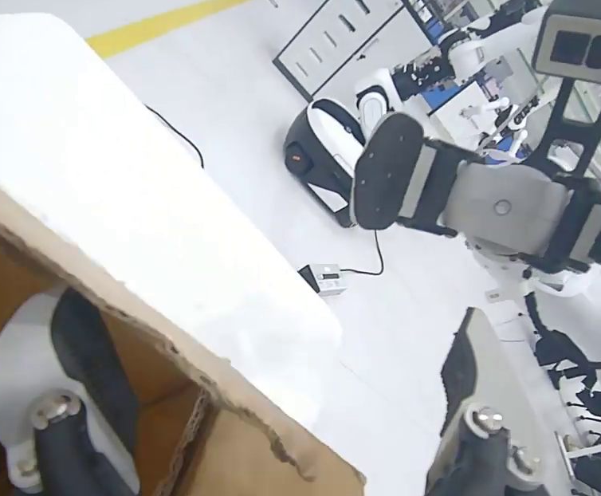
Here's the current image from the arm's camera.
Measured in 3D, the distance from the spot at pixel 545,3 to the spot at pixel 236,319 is 2.0 m.
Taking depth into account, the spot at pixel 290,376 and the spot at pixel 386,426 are 1.4 m apart.
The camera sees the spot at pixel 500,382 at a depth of 0.1 m.
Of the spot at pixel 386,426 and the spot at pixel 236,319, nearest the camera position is the spot at pixel 236,319.
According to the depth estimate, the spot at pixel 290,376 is 0.5 m from the camera.
